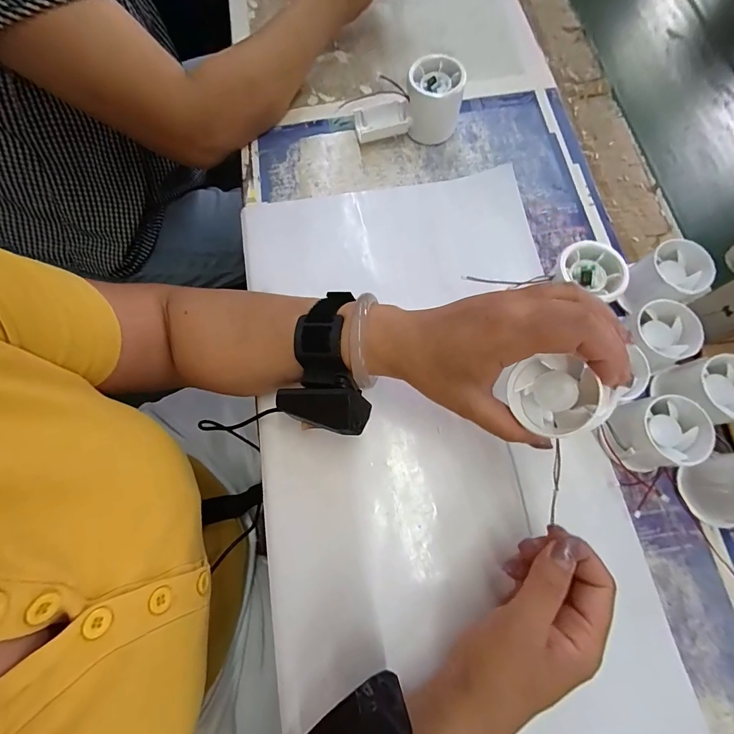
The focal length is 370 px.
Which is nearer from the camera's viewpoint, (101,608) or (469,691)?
(101,608)

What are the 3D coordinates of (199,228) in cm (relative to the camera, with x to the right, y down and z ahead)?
(-26.5, -21.9, 58.0)

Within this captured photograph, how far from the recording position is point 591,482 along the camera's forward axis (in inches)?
12.21

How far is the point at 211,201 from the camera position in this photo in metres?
0.600

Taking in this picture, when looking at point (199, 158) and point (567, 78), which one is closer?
point (199, 158)

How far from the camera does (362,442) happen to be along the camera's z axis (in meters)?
0.313

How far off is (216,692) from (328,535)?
0.760 feet

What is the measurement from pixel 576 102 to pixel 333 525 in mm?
532

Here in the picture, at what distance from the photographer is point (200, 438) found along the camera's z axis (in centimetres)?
42.7

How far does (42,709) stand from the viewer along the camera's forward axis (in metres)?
0.153

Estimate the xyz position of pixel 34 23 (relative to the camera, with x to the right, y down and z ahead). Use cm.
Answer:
(-25.6, -26.5, 28.2)

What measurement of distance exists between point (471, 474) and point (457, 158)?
0.339 m

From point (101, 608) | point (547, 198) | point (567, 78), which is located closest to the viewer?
point (101, 608)

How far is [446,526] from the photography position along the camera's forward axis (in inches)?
11.68

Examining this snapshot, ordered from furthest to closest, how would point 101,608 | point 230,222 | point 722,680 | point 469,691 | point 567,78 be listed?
point 230,222 → point 567,78 → point 722,680 → point 469,691 → point 101,608

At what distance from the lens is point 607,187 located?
396 millimetres

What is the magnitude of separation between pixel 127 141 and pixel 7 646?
1.602ft

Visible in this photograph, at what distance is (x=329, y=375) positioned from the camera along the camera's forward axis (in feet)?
0.884

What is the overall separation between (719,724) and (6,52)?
73.4 centimetres

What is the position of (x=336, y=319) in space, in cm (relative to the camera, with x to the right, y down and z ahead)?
(-2.2, -3.4, 25.8)

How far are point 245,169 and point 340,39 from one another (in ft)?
0.725

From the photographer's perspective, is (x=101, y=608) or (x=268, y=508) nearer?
(x=101, y=608)

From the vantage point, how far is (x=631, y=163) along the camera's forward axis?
402 millimetres
